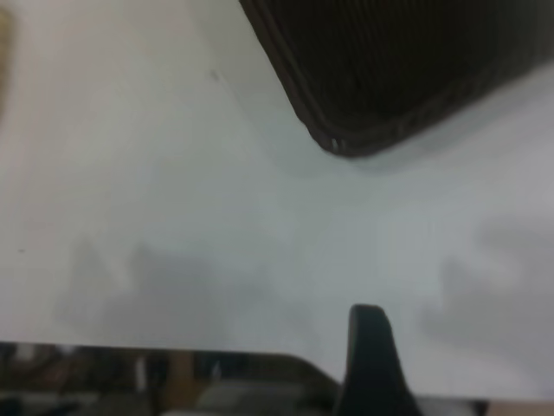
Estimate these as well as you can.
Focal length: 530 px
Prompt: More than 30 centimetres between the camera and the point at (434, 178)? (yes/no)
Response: Yes

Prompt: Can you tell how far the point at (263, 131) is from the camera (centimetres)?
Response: About 44.5 centimetres from the camera.

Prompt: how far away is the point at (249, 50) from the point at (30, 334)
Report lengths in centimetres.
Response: Best guess: 33.7 centimetres.

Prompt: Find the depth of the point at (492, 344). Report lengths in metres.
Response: The point at (492, 344) sits about 0.376 metres away.

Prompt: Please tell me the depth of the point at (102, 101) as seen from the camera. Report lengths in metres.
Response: 0.498 metres, roughly.

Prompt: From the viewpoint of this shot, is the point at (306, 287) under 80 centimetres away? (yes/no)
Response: Yes

